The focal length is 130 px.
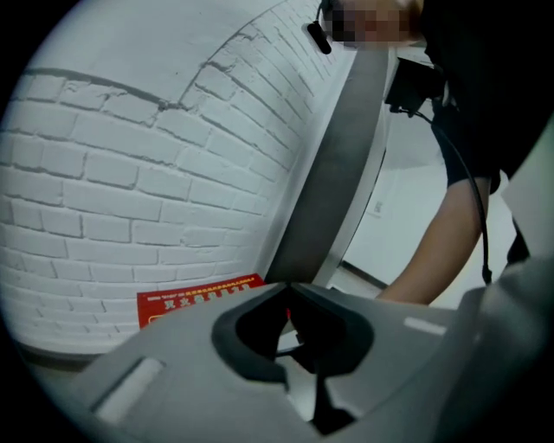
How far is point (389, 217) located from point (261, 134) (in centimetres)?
300.9

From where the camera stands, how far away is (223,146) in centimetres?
27.4

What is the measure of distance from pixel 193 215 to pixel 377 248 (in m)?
3.125

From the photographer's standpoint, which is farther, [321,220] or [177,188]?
[321,220]

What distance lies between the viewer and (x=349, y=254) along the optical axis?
2.729m

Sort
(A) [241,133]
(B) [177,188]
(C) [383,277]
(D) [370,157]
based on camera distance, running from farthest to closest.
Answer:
(C) [383,277], (D) [370,157], (A) [241,133], (B) [177,188]

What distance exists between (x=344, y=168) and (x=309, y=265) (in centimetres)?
37.8

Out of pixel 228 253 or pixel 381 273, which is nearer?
pixel 228 253

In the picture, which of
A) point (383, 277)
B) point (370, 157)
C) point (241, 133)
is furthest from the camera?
point (383, 277)

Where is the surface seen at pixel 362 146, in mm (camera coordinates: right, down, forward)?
(291, -265, 382)

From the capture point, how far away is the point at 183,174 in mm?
239

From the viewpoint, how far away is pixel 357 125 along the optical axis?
1.281ft

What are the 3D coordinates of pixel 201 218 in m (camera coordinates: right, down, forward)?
(-0.205, -0.007, 0.309)

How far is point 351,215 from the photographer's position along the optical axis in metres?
0.463

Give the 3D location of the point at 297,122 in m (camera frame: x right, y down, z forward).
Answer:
(0.059, -0.341, 0.386)

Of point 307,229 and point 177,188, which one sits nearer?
point 177,188

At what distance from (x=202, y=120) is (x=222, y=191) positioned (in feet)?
0.576

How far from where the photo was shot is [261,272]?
1.890 feet

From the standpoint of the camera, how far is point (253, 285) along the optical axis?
396 millimetres

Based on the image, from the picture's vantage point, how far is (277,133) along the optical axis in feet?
1.171

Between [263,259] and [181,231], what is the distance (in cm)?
35.0

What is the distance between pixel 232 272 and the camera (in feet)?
1.542

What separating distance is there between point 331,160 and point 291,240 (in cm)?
35.2
